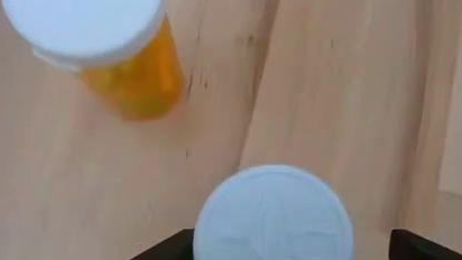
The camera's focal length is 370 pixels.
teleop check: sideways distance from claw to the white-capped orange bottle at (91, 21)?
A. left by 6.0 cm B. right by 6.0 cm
A. left by 6.0 cm
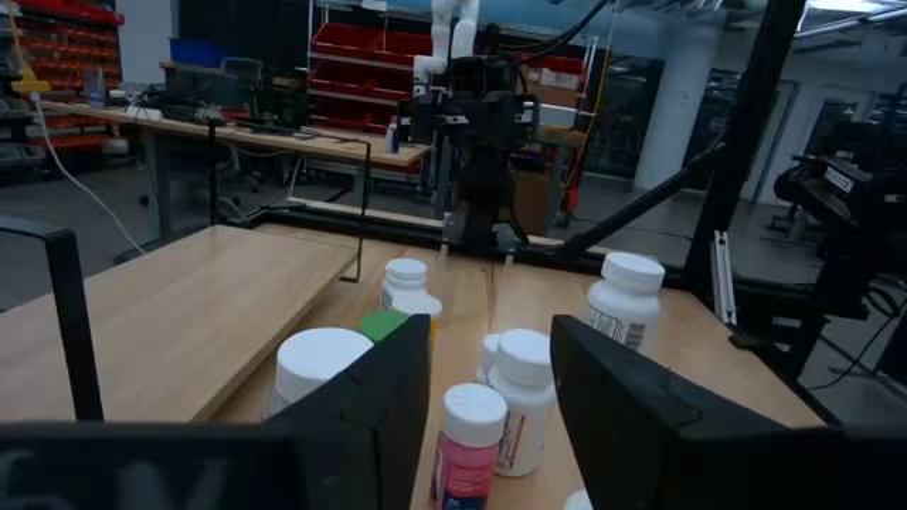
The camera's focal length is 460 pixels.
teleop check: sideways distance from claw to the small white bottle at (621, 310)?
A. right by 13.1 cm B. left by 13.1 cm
A. right by 13.1 cm
